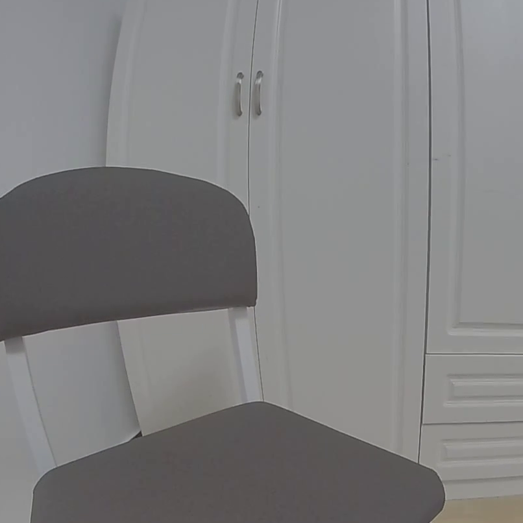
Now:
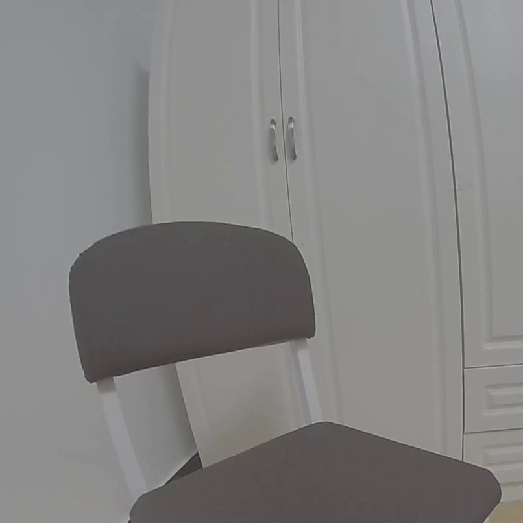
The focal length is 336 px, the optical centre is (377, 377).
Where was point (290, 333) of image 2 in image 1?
[228, 299]
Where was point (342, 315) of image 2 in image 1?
[298, 288]
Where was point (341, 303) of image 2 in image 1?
[297, 274]
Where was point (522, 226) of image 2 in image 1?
[500, 206]
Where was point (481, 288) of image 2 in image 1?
[450, 269]
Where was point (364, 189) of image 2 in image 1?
[332, 152]
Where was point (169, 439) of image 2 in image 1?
[115, 412]
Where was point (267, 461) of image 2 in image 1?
[186, 441]
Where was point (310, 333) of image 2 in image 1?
[251, 301]
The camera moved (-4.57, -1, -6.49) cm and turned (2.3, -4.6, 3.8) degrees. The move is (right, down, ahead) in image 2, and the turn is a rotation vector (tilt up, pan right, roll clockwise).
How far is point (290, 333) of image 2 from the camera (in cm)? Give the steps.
Same point in image 1: (228, 299)
Lens distortion: too large to triangulate
Depth by eye ≈ 57.8 cm
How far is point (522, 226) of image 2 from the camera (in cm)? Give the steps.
Same point in image 1: (500, 206)
Lens distortion: too large to triangulate
Depth by eye ≈ 74.0 cm
